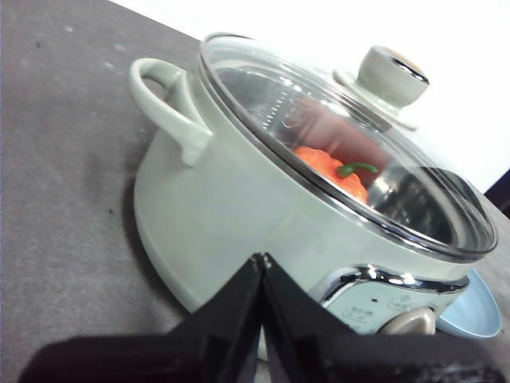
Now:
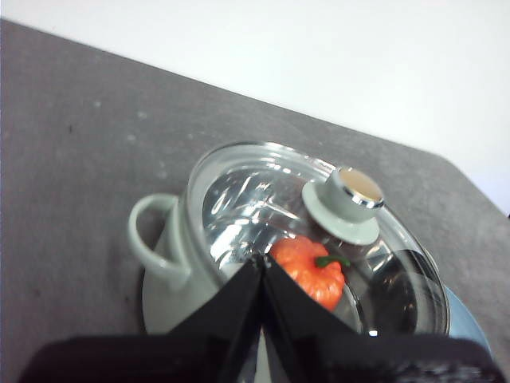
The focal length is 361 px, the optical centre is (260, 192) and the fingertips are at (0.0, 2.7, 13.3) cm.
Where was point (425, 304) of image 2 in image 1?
[459, 221]
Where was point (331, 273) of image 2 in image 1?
[353, 182]
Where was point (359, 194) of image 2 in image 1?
[409, 66]
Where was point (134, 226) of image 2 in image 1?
[137, 75]
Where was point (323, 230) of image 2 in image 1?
[360, 113]
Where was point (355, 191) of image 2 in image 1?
[404, 62]
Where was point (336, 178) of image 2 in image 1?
[380, 50]
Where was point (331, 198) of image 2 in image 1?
[374, 72]
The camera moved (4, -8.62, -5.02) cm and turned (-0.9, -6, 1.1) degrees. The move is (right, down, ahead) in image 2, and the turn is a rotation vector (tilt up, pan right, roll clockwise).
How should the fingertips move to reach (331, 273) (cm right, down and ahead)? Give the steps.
Match in image 1: (353, 182)
Lens distortion: small
Corrected for the turn = (353, 182) rotated by (0.9, 6, -1.1) degrees = (394, 174)
Shift in y = 174 - 273 = -99 px
Pixels from centre = 174 - 192 = -18 px
Depth = (focal length * move down - pixels from centre * move ahead) / shift = (361 * (-8.62) - (-18) * (-5.02)) / (-99) = (-3111.82 - 90.36) / (-99) = -3202.18 / (-99) = 32.3 cm
Right of the camera = (x - centre x) * depth / focal length = (331 - 260) * 32.3 / 361 = 6.4 cm
Down from the camera = (y - centre y) * depth / focal length = (273 - 192) * 32.3 / 361 = 7.2 cm
Offset = (right, down, depth) - fingertips = (6.4, 7.2, 32.3) - (0.0, 2.7, 13.3) = (6.4, 4.5, 19.0) cm
Is that point where the fingertips would close? no
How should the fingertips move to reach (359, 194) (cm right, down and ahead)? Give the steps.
Match in image 1: (409, 66)
Lens distortion: small
Corrected for the turn = (409, 66) rotated by (0.9, 6, -1.1) degrees = (454, 50)
Shift in y = 50 - 194 = -144 px
Pixels from centre = 50 - 192 = -142 px
Depth = (focal length * move down - pixels from centre * move ahead) / shift = (361 * (-8.62) - (-142) * (-5.02)) / (-144) = (-3111.82 - 712.84) / (-144) = -3824.66 / (-144) = 26.6 cm
Right of the camera = (x - centre x) * depth / focal length = (359 - 260) * 26.6 / 361 = 7.3 cm
Down from the camera = (y - centre y) * depth / focal length = (194 - 192) * 26.6 / 361 = 0.1 cm
Offset = (right, down, depth) - fingertips = (7.3, 0.1, 26.6) - (0.0, 2.7, 13.3) = (7.3, -2.6, 13.3) cm
Is that point where the fingertips would close? no
